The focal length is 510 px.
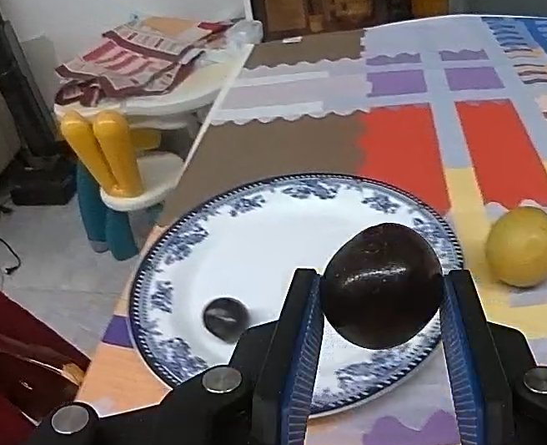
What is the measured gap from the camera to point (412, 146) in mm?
437

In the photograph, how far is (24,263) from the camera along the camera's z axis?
1626 mm

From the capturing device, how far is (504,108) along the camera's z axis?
0.46 meters

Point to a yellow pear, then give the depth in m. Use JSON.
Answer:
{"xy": [525, 244], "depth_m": 0.268}

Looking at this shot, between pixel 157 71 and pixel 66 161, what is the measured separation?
2.525 feet

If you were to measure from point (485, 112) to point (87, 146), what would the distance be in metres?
1.06

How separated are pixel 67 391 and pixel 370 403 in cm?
26.2

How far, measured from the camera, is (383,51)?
62.4 cm

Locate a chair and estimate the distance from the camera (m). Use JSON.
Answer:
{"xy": [48, 390], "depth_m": 0.402}

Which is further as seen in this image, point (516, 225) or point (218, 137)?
point (218, 137)

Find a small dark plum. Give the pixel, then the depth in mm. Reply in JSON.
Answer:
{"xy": [227, 318], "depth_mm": 293}

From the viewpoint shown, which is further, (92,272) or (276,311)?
(92,272)

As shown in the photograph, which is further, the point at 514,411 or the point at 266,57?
the point at 266,57

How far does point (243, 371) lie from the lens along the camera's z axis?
94 mm

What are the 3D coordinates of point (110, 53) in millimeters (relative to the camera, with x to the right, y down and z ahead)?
(-511, -485, 1444)

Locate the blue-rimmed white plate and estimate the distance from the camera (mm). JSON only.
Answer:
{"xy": [262, 247], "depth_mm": 366}

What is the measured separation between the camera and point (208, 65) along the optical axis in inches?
52.25

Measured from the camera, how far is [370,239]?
0.377 ft

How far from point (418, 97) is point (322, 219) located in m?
0.22

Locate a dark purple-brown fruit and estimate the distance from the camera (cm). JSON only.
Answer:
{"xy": [383, 283], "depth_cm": 10.8}

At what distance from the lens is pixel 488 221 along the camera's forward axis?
13.47 inches

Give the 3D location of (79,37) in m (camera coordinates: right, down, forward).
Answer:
(-0.760, -0.658, 1.754)
